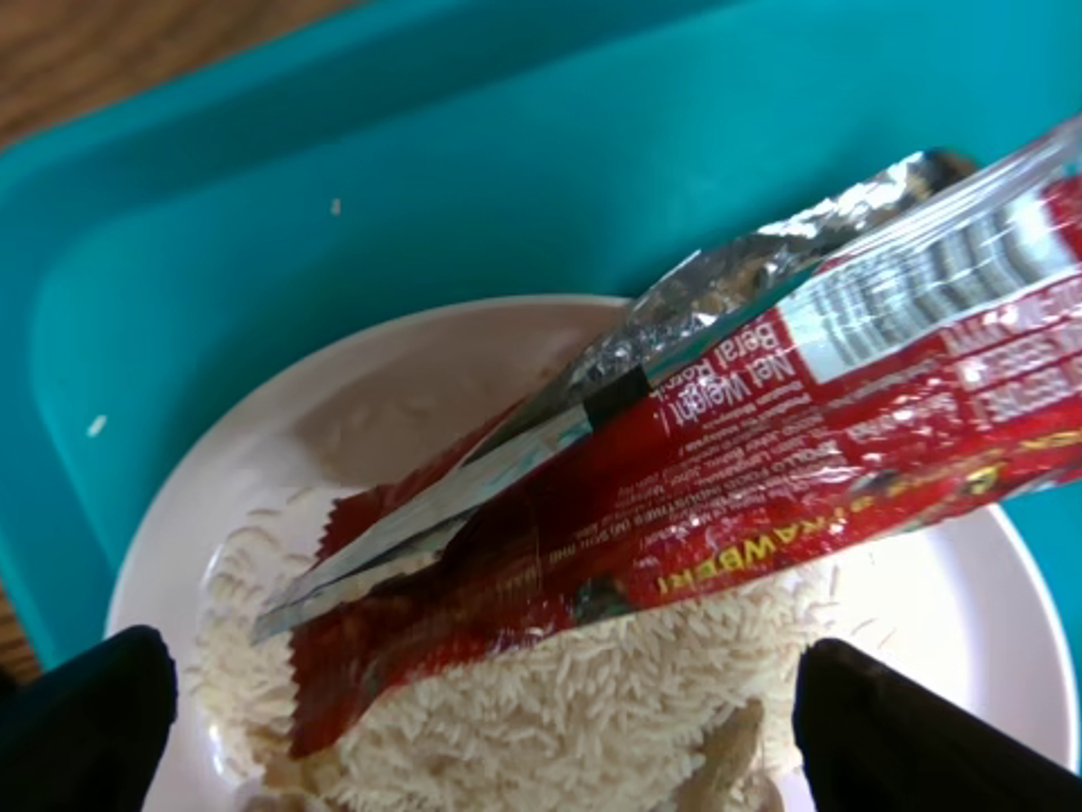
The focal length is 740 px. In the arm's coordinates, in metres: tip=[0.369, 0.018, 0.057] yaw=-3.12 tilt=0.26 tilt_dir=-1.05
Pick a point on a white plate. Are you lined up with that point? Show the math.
White plate: pixel (456, 357)
Spot straight below the gripper: (485, 640)
Offset right in the picture: about -0.010 m
Offset up in the picture: about 0.032 m
Picture right, in the arm's axes = (cos(yaw), sin(yaw)) = (cos(-3.12), sin(-3.12)) = (-1.000, -0.022)
Picture up, in the arm's axes = (-sin(yaw), cos(yaw)) = (0.022, -1.000)
Move = offset right * picture right + offset up * picture up = -0.010 * (-1.000, -0.022) + 0.032 * (0.022, -1.000) = (0.011, -0.032) m
Target = tip + move = (0.369, 0.018) + (0.011, -0.032) = (0.380, -0.014) m
Distance to move = sqrt(0.011^2 + (-0.032)^2) = 0.034 m
Lined up (within 0.02 m)? 0.034 >= 0.02, so no
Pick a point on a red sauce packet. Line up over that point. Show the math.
Red sauce packet: pixel (972, 371)
Spot straight below the gripper: (485, 640)
Offset right in the picture: about 0.061 m
Offset up in the picture: about 0.039 m
Picture right, in the arm's axes = (cos(yaw), sin(yaw)) = (cos(-3.12), sin(-3.12)) = (-1.000, -0.022)
Picture up, in the arm's axes = (-sin(yaw), cos(yaw)) = (0.022, -1.000)
Move = offset right * picture right + offset up * picture up = 0.061 * (-1.000, -0.022) + 0.039 * (0.022, -1.000) = (-0.060, -0.040) m
Target = tip + move = (0.369, 0.018) + (-0.060, -0.040) = (0.309, -0.022) m
Distance to move = sqrt((-0.060)^2 + (-0.040)^2) = 0.072 m
Already lined up (within 0.02 m)? 0.072 >= 0.02, so no
